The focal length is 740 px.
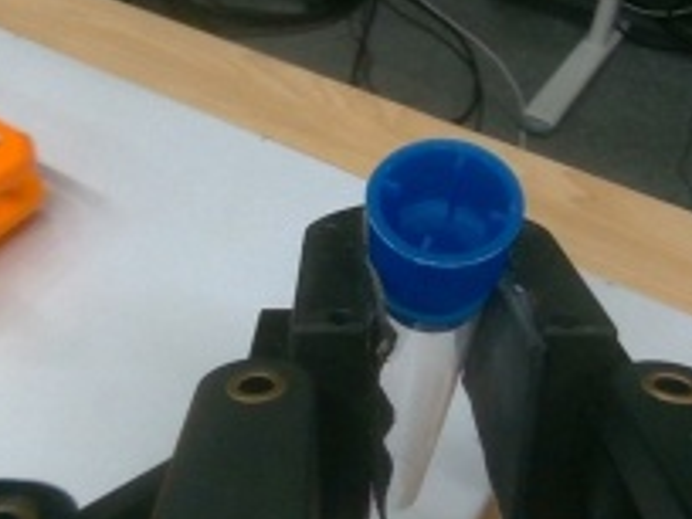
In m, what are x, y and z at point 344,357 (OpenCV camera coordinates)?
(0.000, 0.010, 0.078)

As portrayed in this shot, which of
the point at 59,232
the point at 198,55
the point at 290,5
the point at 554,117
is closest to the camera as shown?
the point at 59,232

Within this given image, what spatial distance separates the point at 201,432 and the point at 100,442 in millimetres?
242

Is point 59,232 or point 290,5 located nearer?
point 59,232

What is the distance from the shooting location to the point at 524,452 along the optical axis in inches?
3.13

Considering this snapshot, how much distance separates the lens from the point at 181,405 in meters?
0.298

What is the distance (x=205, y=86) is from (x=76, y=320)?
212 millimetres

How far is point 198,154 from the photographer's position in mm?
403

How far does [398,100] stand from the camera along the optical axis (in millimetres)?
1514

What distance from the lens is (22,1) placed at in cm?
54.3

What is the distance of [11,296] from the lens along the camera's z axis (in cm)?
33.2

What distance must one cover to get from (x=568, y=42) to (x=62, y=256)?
61.54 inches

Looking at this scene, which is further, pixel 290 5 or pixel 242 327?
pixel 290 5

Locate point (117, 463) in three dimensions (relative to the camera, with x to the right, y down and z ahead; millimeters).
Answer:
(-86, 77, 280)

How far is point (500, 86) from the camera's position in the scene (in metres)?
1.557

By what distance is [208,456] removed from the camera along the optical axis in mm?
62

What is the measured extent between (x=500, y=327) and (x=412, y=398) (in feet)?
0.063

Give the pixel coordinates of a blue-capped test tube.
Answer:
(435, 290)
